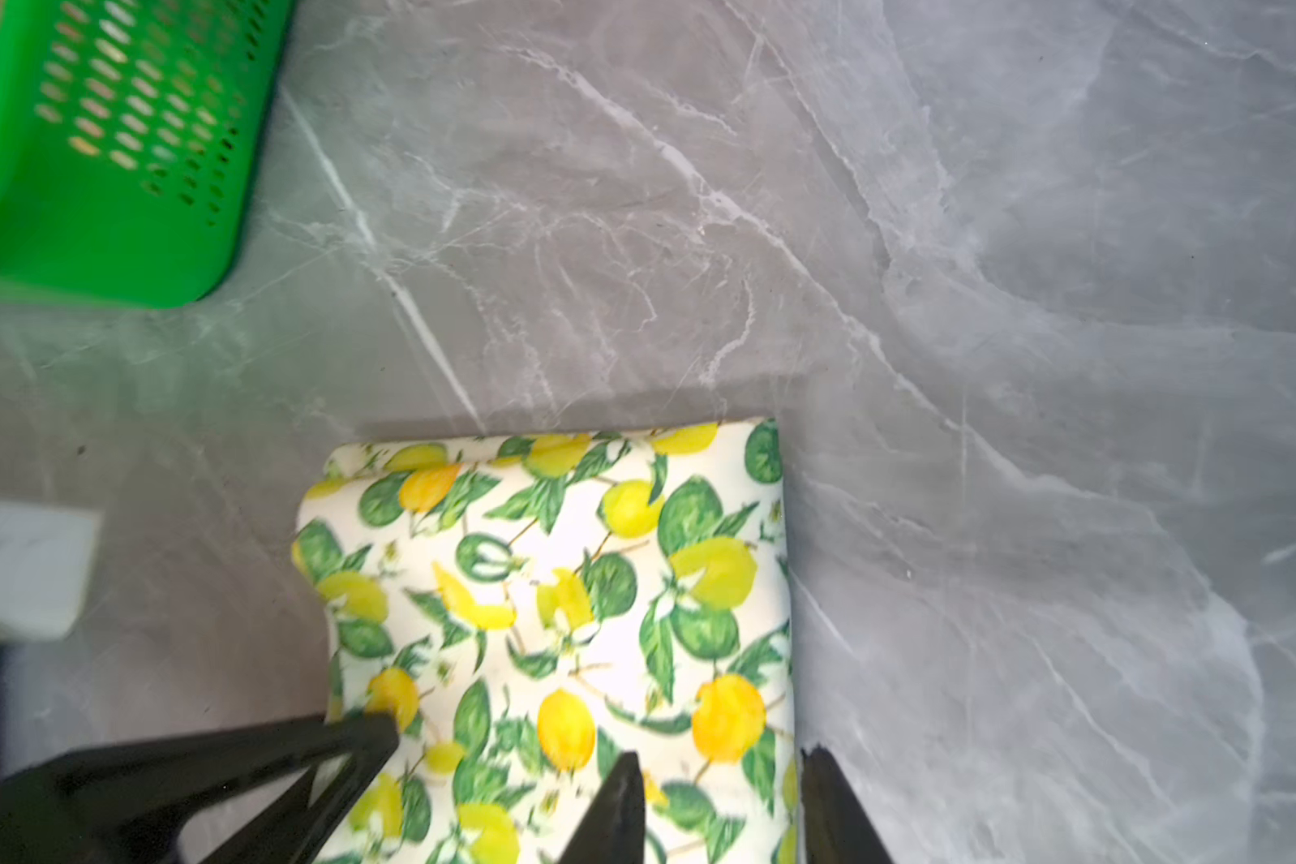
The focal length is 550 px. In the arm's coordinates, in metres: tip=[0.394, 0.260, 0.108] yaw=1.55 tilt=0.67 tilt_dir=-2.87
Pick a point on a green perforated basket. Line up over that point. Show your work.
Green perforated basket: at (111, 134)
Going straight down, the gripper lands at: (782, 692)
Gap right in the image ≈ -0.253 m
Gap up in the image ≈ 0.190 m
Image right, in the arm's axes = (cos(yaw), sin(yaw)) = (cos(1.55), sin(1.55)) = (0.021, 1.000)
Image up, in the arm's axes = (-sin(yaw), cos(yaw)) = (-1.000, 0.021)
Move = gap right * image right + gap up * image up = -0.253 * (0.021, 1.000) + 0.190 * (-1.000, 0.021) = (-0.195, -0.249) m
Target = tip + move = (0.394, 0.260) + (-0.195, -0.249) = (0.199, 0.011) m
Length of the move = sqrt((-0.195)^2 + (-0.249)^2) = 0.316 m
Lined up before moving (within 0.02 m)? 0.316 >= 0.02, so no
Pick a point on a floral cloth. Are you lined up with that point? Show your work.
Floral cloth: at (549, 580)
Going straight down, the gripper lands at: (782, 692)
Gap right in the image ≈ -0.076 m
Gap up in the image ≈ 0.031 m
Image right, in the arm's axes = (cos(yaw), sin(yaw)) = (cos(1.55), sin(1.55)) = (0.021, 1.000)
Image up, in the arm's axes = (-sin(yaw), cos(yaw)) = (-1.000, 0.021)
Move = gap right * image right + gap up * image up = -0.076 * (0.021, 1.000) + 0.031 * (-1.000, 0.021) = (-0.033, -0.075) m
Target = tip + move = (0.394, 0.260) + (-0.033, -0.075) = (0.361, 0.185) m
Length of the move = sqrt((-0.033)^2 + (-0.075)^2) = 0.082 m
Lined up (within 0.02 m)? 0.082 >= 0.02, so no
